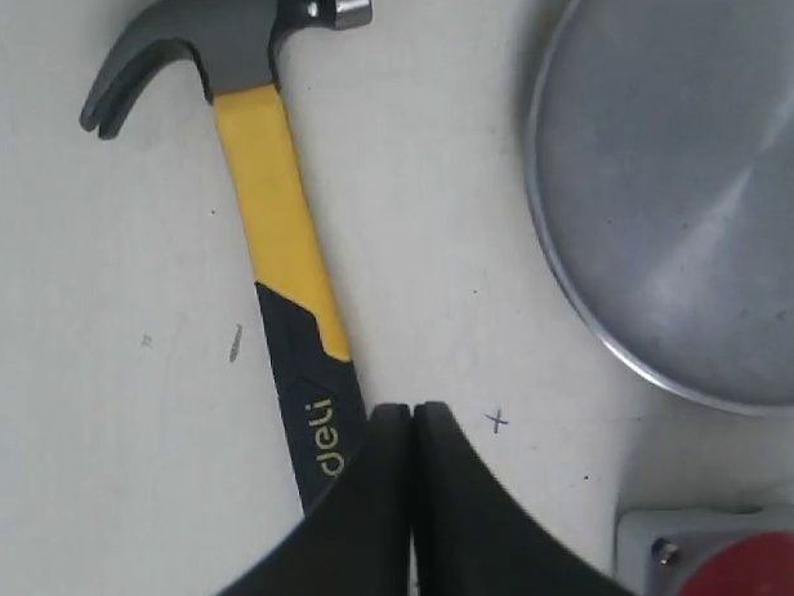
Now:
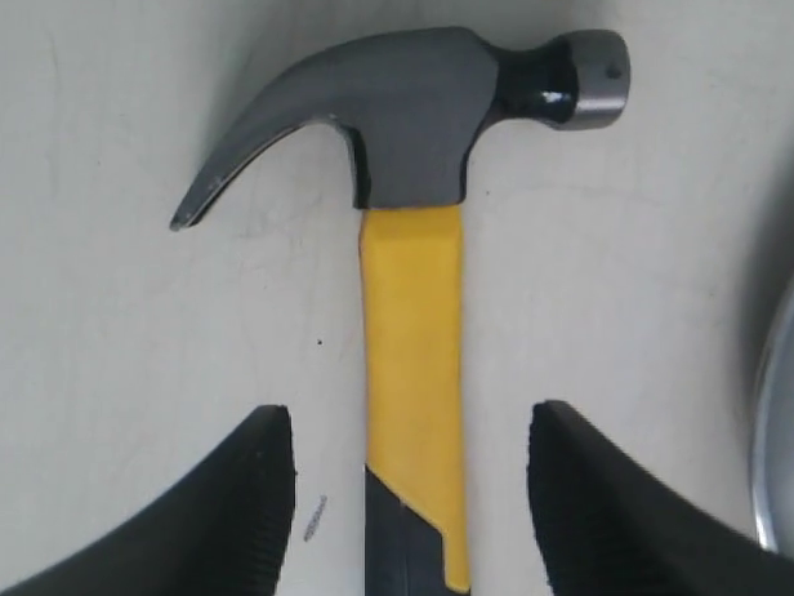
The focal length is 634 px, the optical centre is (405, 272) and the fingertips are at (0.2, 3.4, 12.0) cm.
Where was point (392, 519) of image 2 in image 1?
[275, 310]
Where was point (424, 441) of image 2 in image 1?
[287, 250]
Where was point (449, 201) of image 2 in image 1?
[266, 81]
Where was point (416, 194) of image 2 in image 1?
[242, 80]
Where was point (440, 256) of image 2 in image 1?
[269, 119]
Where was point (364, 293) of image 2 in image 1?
[224, 156]
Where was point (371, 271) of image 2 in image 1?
[225, 137]
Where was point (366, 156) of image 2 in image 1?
[201, 60]
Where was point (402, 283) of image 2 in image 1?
[246, 141]
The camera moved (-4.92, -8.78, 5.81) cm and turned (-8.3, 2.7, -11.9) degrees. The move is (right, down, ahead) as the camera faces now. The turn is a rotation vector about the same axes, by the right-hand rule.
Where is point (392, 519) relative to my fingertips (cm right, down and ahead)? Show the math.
Same point in image 1: (275, 310)
Lens distortion: small
Without the rotation = (275, 310) rotated by (8.3, -2.7, 11.9) degrees = (247, 187)
Parallax in y = 187 - 519 = -332 px
Pixels from centre = 187 - 272 = -85 px
Depth = (focal length * move down - pixels from centre * move ahead) / parallax = (634 * (-8.78) - (-85) * 5.81) / (-332) = (-5566.52 - (-493.85)) / (-332) = -5072.67 / (-332) = 15.3 cm
Right of the camera = (x - centre x) * depth / focal length = (392 - 405) * 15.3 / 634 = -0.3 cm
Down from the camera = (y - centre y) * depth / focal length = (519 - 272) * 15.3 / 634 = 6.0 cm
Offset = (right, down, depth) - fingertips = (-0.3, 6.0, 15.3) - (0.2, 3.4, 12.0) = (-0.5, 2.6, 3.3) cm
If I closed now, would that point be between the fingertips? no
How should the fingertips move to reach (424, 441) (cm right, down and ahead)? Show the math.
Same point in image 1: (287, 250)
Lens distortion: small
Without the rotation = (287, 250) rotated by (8.3, -2.7, 11.9) degrees = (270, 129)
Parallax in y = 129 - 441 = -312 px
Pixels from centre = 129 - 272 = -143 px
Depth = (focal length * move down - pixels from centre * move ahead) / parallax = (634 * (-8.78) - (-143) * 5.81) / (-312) = (-5566.52 - (-830.83)) / (-312) = -4735.69 / (-312) = 15.2 cm
Right of the camera = (x - centre x) * depth / focal length = (424 - 405) * 15.2 / 634 = 0.5 cm
Down from the camera = (y - centre y) * depth / focal length = (441 - 272) * 15.2 / 634 = 4.1 cm
Offset = (right, down, depth) - fingertips = (0.5, 4.1, 15.2) - (0.2, 3.4, 12.0) = (0.3, 0.7, 3.2) cm
If I closed now, would that point be between the fingertips? no
